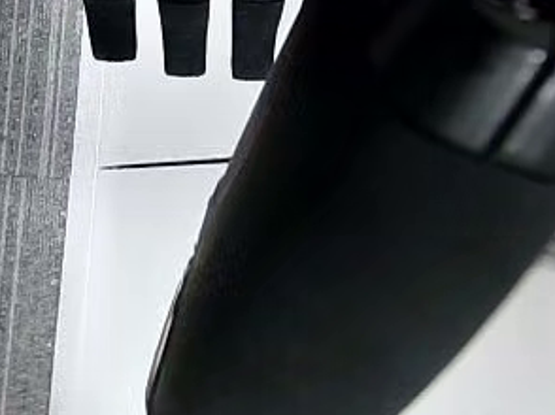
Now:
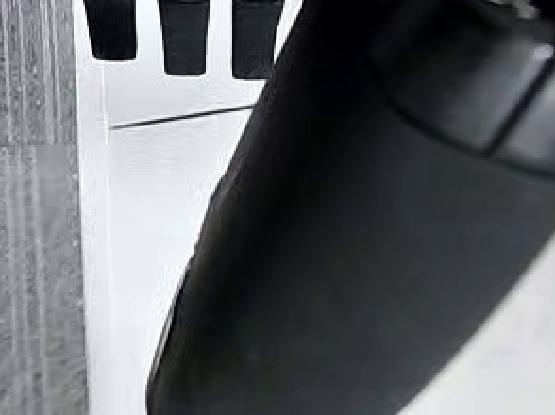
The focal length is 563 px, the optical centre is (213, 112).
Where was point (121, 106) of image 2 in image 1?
[111, 147]
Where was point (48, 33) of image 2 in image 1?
[54, 67]
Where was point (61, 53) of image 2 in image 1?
[64, 88]
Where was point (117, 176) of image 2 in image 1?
[100, 218]
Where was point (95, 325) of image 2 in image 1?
[62, 371]
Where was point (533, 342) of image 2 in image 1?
out of view
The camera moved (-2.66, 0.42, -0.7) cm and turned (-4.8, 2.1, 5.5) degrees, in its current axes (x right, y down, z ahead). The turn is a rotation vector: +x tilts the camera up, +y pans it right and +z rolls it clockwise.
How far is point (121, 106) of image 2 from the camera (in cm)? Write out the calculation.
Match in image 1: (111, 147)
Lens distortion: small
Corrected for the turn = (111, 147) rotated by (4.8, -2.1, -5.5) degrees = (91, 111)
Parallax in x = 91 - 121 = -30 px
Pixels from centre = 91 - 213 = -122 px
Depth = (focal length * move right - pixels from centre * move ahead) / parallax = (563 * (-2.66) - (-122) * (-0.7)) / (-30) = (-1497.58 - 85.4) / (-30) = -1582.98 / (-30) = 52.8 cm
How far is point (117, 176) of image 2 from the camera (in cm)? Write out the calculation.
Match in image 1: (100, 218)
Lens distortion: small
Corrected for the turn = (100, 218) rotated by (4.8, -2.1, -5.5) degrees = (88, 182)
Parallax in x = 88 - 117 = -29 px
Pixels from centre = 88 - 213 = -125 px
Depth = (focal length * move right - pixels from centre * move ahead) / parallax = (563 * (-2.66) - (-125) * (-0.7)) / (-29) = (-1497.58 - 87.5) / (-29) = -1585.08 / (-29) = 54.7 cm
